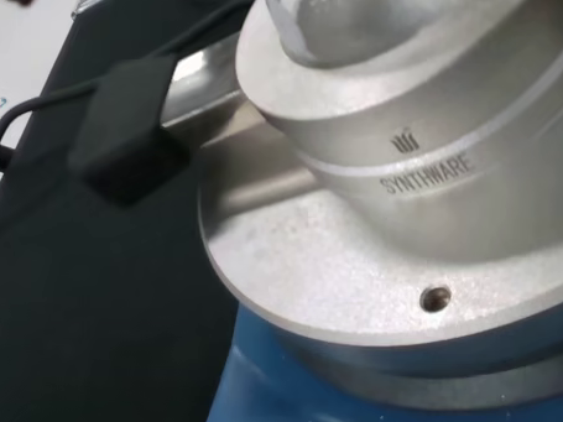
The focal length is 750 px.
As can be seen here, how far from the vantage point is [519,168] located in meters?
0.146

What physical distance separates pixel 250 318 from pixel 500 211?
0.094m

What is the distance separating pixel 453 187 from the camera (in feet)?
0.495

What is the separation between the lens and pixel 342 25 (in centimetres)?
15.3

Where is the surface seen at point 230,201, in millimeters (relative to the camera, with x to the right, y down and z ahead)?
(-13, -3, 193)

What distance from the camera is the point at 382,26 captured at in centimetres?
14.7

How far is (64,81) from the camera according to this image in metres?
0.554

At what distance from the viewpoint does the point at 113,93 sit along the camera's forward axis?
0.691 feet

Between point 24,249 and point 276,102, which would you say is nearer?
point 276,102

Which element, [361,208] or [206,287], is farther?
[206,287]

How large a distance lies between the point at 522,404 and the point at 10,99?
116.06 inches

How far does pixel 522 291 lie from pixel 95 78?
443 millimetres

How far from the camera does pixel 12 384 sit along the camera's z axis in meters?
0.365

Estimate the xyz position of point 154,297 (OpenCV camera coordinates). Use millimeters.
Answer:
(-58, 39, 343)

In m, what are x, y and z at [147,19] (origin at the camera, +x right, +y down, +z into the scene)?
(-0.095, -0.136, 0.534)

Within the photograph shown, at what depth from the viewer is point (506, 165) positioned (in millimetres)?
147

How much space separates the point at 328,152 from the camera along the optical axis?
0.513ft

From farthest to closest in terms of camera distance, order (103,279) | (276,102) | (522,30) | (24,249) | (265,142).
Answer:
(24,249) > (103,279) > (265,142) > (276,102) > (522,30)

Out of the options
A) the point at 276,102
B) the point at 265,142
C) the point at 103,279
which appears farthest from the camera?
the point at 103,279

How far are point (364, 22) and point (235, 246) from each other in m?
0.062

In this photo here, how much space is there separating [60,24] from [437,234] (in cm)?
312.1

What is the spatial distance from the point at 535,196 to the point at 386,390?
5.3cm

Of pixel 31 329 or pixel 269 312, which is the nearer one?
pixel 269 312
